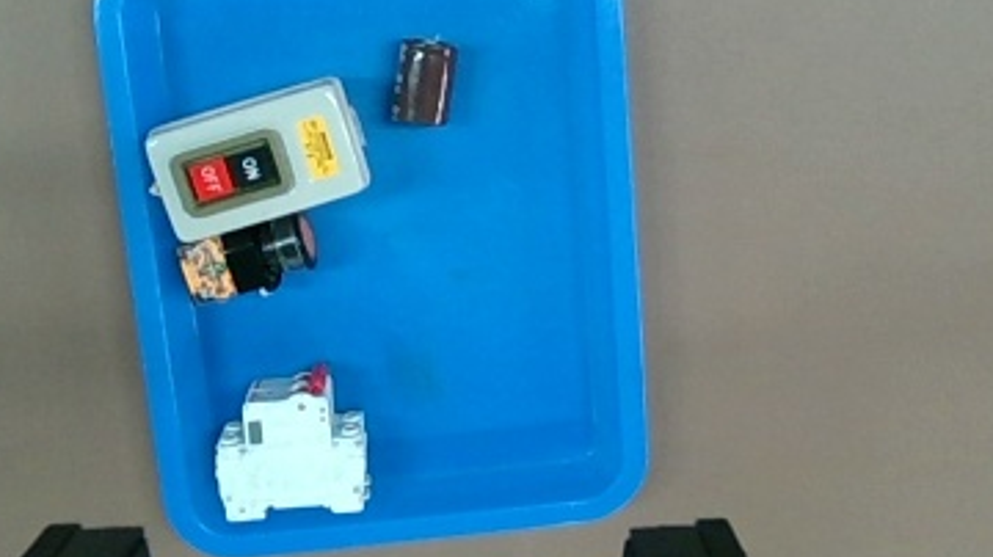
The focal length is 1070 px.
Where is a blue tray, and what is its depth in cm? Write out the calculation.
Location: (558, 417)
Edges: (127, 255), (636, 212)
Apparent size = sqrt((636 - 127)^2 + (255 - 212)^2) = 511 px
Physical size: about 26.5 cm
Distance from the camera = focal length * physical size / apparent size = 1070 * 26.5 / 511 = 55.5 cm
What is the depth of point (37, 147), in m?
0.568
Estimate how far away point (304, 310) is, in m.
0.591
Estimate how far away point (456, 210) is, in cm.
58.6
